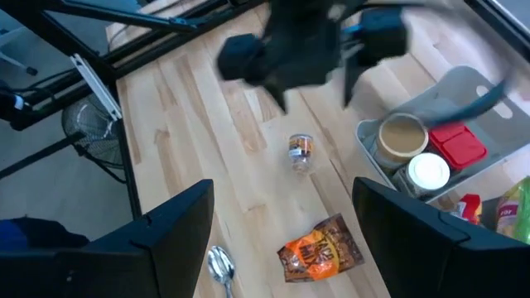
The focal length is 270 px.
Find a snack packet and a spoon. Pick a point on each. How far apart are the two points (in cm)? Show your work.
Snack packet: pixel (320, 255), depth: about 40.7 cm
Spoon: pixel (221, 268), depth: about 43.4 cm
Offset across the image: about 15.8 cm
Depth offset = 43.4 - 40.7 = 2.7 cm
Total distance = sqrt(offset across the image^2 + depth offset^2) = sqrt(15.8^2 + 2.7^2) = 16.0 cm
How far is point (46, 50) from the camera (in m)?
2.109
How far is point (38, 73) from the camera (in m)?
2.039
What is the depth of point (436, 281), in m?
0.063
